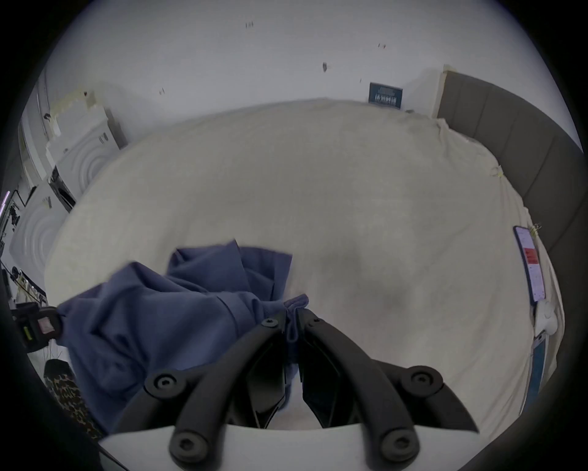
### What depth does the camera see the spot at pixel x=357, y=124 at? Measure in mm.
386mm

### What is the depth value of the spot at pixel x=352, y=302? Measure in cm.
15cm

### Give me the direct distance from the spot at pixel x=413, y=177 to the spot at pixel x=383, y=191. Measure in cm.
8cm

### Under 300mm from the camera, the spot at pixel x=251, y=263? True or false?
true

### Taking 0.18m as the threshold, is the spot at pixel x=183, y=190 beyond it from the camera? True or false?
true

